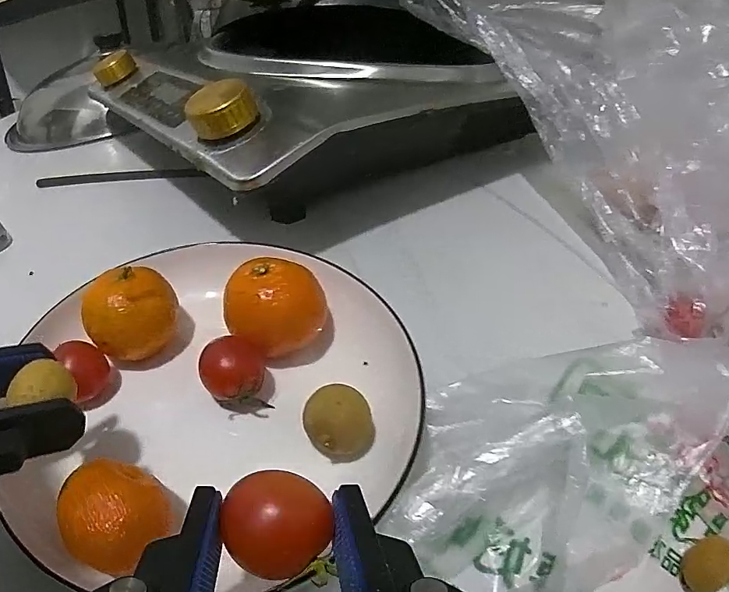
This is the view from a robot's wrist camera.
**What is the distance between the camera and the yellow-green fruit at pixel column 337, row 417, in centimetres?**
approx. 16.4 centimetres

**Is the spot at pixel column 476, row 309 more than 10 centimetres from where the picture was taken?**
yes

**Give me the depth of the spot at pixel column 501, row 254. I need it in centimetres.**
approx. 30.2 centimetres

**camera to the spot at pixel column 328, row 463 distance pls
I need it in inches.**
approx. 6.8 inches

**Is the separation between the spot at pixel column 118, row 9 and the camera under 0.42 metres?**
no

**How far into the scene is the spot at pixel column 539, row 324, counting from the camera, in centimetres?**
approx. 25.5 centimetres

